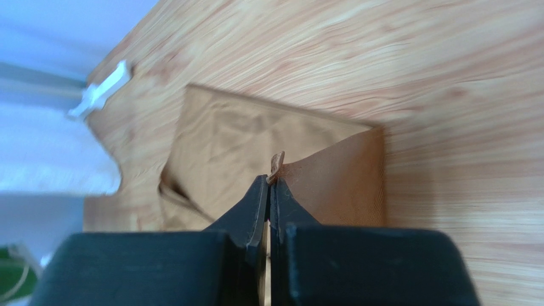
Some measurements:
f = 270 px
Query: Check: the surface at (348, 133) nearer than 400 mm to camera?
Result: Yes.
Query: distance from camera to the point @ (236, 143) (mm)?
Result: About 354 mm.
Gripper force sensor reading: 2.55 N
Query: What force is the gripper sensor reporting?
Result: 2.55 N
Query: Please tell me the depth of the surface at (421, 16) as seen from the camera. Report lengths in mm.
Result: About 222 mm.
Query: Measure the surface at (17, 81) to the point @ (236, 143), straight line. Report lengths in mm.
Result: About 684 mm.
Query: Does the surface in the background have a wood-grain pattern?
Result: Yes, the surface shows a wood-grain pattern.
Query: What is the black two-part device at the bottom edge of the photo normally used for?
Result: Gripping and holding objects
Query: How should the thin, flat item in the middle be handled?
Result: Pinch it gently and lift slowly
